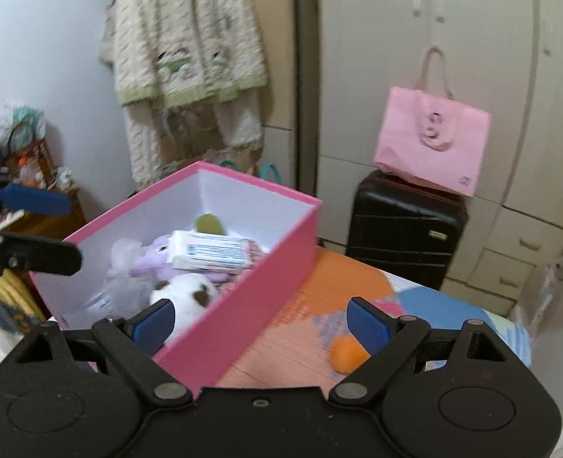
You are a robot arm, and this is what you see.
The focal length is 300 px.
(1) How far from the camera would you say the purple plush seen at (x=154, y=261) is?
Solution: roughly 30.7 cm
(2) Where along the depth axis is the knitted garment seen at (x=187, y=30), counting from the camera?
Solution: roughly 79.9 cm
(3) The white-and-brown plush seen at (x=187, y=296) closer than 60 cm to the lens? Return a boolean.
Solution: true
(4) What's the straight distance from the pink box seen at (x=265, y=273) over to the white-and-brown plush seen at (x=187, y=296)?
Solution: roughly 7.8 cm
(5) Please determine how far apart the purple plush seen at (x=154, y=261) and the green round toy seen at (x=210, y=223) are.
Solution: roughly 14.2 cm
(6) Assess if the orange ball seen at (x=347, y=353) is at a larger distance from the camera than the green round toy seen at (x=210, y=223). Return a boolean.
Solution: false
(7) I need to know: is the white tissue pack seen at (x=212, y=250) over 80 cm from the camera? Return a boolean.
Solution: false
(8) Is it the point at (x=12, y=166) or the pink box seen at (x=265, y=273) that's farther from the camera?
Solution: the point at (x=12, y=166)
